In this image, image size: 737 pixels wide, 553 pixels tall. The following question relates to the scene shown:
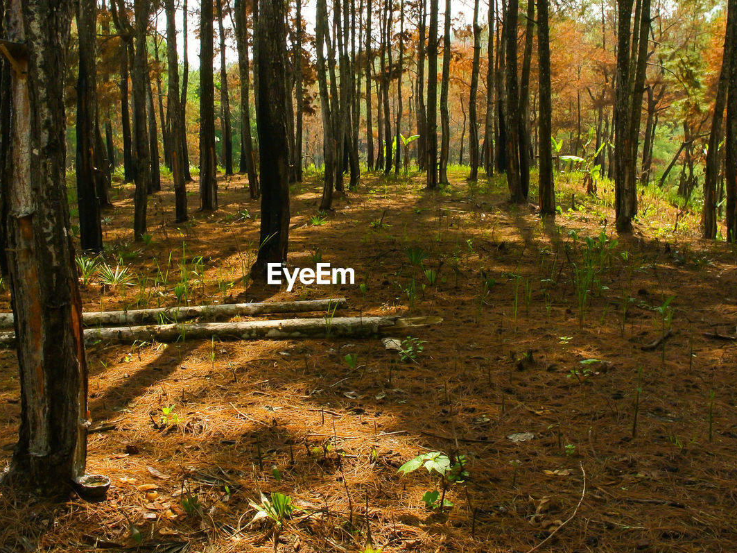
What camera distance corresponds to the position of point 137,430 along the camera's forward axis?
3.62 m

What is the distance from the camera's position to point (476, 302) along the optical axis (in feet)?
20.6

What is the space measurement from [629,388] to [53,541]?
3.53 meters

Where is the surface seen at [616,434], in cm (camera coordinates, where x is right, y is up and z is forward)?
(147, -94, 350)

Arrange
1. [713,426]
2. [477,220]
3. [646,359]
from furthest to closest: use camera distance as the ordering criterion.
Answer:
[477,220] > [646,359] > [713,426]

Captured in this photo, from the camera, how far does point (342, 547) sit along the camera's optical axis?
2567mm

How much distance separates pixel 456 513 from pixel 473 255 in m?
5.55

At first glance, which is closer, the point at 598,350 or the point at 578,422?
the point at 578,422

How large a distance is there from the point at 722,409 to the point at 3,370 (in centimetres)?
511

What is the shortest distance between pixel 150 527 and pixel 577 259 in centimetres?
649

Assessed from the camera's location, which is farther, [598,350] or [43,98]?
[598,350]

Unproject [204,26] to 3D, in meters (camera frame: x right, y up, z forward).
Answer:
(-3.11, 4.76, 11.29)

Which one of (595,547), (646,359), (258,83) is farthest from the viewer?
(258,83)

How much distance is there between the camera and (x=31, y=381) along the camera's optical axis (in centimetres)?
272

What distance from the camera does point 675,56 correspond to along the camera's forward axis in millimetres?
11819

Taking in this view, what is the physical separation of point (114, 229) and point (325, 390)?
8293 mm

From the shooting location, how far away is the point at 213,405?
3.95m

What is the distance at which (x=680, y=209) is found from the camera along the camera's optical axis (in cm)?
1541

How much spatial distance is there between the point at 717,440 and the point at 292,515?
8.00 ft

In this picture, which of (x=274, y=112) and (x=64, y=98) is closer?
(x=64, y=98)

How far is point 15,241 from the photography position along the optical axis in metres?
2.62

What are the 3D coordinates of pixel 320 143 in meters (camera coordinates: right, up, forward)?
(-5.55, 15.43, 69.04)

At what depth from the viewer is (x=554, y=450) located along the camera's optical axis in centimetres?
337
